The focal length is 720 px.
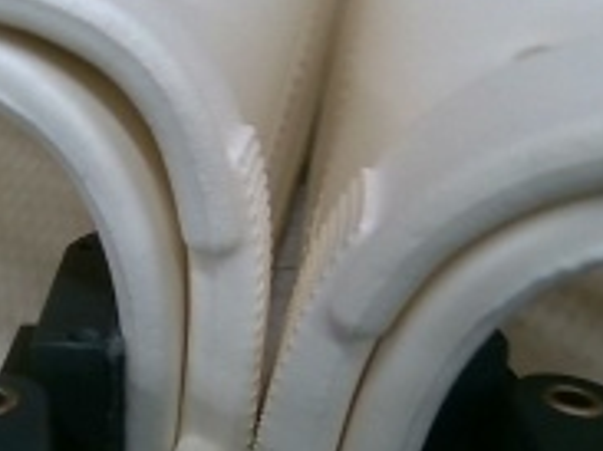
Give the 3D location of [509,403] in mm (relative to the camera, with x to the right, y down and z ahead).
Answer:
(20, 18, 76)

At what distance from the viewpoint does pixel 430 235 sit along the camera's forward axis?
66 millimetres

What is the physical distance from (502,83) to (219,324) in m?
0.036

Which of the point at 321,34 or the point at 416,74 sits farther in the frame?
the point at 321,34

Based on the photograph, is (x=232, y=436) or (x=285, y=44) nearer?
(x=232, y=436)

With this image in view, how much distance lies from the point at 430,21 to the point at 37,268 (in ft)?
0.360

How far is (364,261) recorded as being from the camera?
0.224 feet

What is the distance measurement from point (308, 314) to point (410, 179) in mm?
16

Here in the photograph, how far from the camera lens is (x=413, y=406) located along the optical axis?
72 mm

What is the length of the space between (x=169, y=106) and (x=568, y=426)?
0.049 metres

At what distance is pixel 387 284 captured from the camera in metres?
0.068

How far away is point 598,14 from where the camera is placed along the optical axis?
78mm

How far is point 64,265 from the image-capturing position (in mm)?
86

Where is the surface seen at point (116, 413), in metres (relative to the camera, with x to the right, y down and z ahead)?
(-0.020, 0.020, 0.074)

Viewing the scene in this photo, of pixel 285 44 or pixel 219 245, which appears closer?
pixel 219 245

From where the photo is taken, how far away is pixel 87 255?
0.088 metres

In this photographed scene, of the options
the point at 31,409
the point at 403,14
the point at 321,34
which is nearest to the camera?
the point at 31,409

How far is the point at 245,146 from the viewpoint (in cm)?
7.6

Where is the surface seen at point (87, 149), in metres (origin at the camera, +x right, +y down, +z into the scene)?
(-0.022, -0.008, 0.072)

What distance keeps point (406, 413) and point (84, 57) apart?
0.048 meters

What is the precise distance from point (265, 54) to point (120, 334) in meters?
0.044

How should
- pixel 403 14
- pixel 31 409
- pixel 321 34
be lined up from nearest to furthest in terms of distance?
pixel 31 409, pixel 403 14, pixel 321 34

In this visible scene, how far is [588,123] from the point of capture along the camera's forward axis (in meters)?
0.062
